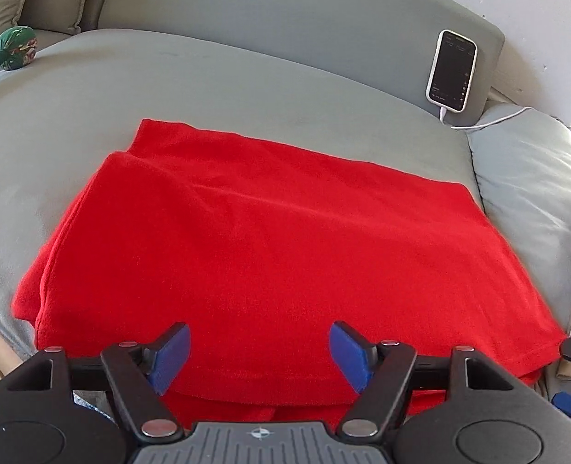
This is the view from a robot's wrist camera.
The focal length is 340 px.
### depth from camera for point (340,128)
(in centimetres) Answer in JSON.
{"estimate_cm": 43.5}

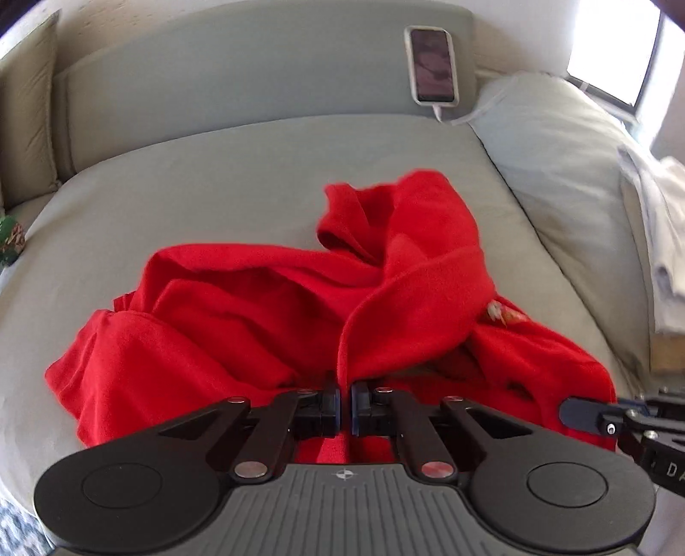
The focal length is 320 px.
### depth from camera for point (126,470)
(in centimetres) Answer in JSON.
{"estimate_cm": 5.1}

